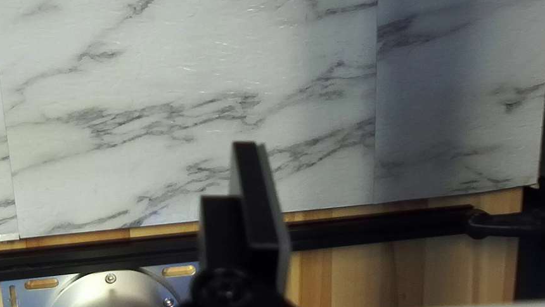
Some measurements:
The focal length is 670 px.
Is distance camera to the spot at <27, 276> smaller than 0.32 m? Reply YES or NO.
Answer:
NO
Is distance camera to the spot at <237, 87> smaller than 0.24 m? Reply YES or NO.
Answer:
NO
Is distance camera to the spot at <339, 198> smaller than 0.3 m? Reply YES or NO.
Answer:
NO
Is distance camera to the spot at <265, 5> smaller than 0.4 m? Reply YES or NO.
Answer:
NO
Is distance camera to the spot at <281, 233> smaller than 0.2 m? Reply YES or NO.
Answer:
YES
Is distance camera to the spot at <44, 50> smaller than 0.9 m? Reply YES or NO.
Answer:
YES
